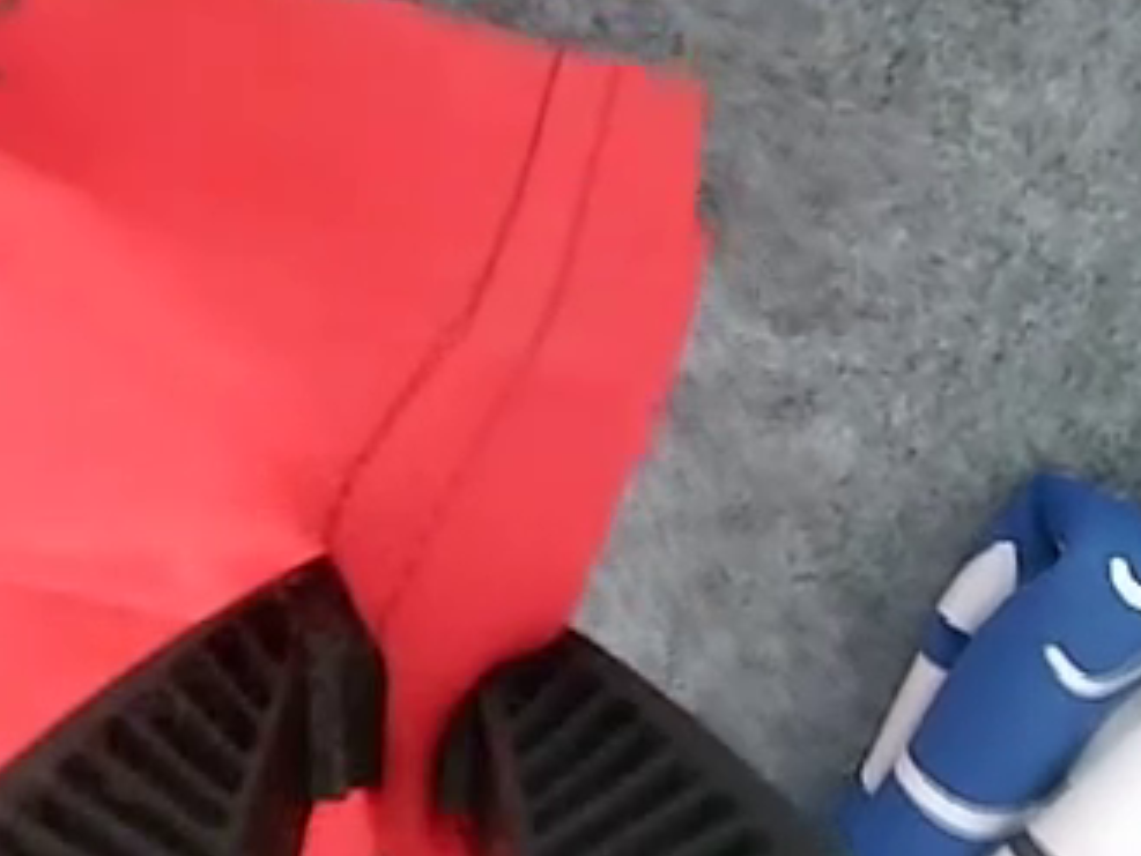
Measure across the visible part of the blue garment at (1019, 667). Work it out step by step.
Real size ≈ 2.7 cm
Opposite edges: (946, 593), (1087, 736)
Size in the image = √((1087 − 946)² + (736 − 593)²) = 201 px
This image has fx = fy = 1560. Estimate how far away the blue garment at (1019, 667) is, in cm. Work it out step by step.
Depth = focal length × real size / size in the image = 1560 × 2.7 / 201 = 21.0 cm
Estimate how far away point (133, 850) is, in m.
0.10
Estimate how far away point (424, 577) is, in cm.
13.4
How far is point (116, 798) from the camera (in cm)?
10.1
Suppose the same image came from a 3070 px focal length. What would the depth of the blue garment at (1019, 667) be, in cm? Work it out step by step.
Depth = focal length × real size / size in the image = 3070 × 2.7 / 201 = 41.2 cm
